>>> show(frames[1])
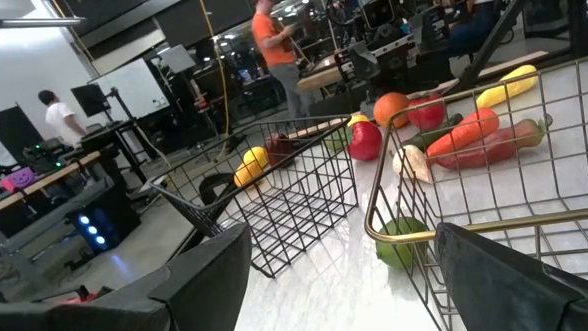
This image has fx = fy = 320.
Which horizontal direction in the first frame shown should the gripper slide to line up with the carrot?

Right

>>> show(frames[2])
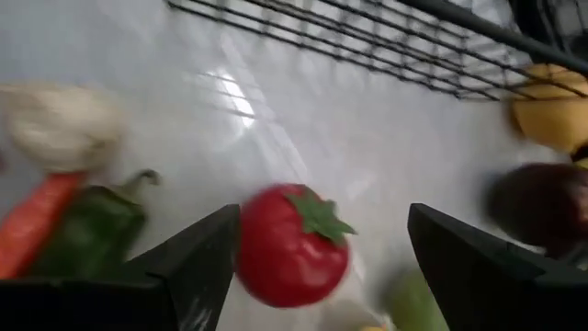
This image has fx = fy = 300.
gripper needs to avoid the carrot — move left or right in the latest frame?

Right

